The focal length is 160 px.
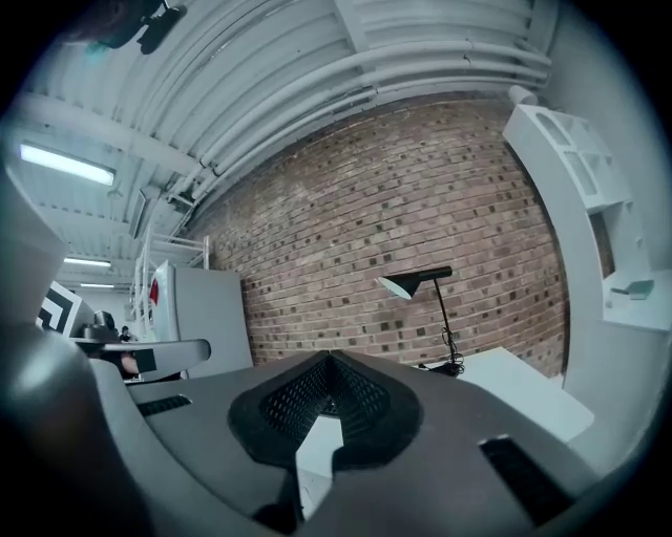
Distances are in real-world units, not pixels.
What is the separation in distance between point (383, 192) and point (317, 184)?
45.1 centimetres

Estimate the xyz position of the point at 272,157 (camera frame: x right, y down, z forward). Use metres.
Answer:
(-0.578, -1.007, 1.199)

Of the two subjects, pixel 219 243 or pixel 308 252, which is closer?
pixel 308 252

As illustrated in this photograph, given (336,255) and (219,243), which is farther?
(219,243)

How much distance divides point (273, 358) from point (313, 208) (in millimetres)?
1074

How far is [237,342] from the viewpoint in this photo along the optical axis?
3.085 feet

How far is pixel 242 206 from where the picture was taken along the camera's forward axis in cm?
125.6

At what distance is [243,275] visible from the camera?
3.815 feet

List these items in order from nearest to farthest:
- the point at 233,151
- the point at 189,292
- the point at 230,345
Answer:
the point at 189,292 < the point at 230,345 < the point at 233,151

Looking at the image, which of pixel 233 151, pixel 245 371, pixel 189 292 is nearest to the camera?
pixel 245 371

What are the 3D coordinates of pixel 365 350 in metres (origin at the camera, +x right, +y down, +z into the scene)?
(0.158, 0.443, 0.802)

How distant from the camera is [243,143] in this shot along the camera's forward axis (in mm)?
986

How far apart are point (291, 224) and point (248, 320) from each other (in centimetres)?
79.7

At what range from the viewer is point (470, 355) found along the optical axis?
2.004 feet

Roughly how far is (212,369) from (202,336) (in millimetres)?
221

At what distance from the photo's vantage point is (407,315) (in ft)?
2.47

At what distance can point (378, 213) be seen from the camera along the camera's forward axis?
0.85 meters

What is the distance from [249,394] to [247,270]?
128.8 cm

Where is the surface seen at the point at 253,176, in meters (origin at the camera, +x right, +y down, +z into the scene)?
(-0.771, -0.863, 1.252)

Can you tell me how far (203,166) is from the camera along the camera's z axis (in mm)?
987

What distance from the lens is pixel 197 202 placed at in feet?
4.40

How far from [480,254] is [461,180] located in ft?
1.42
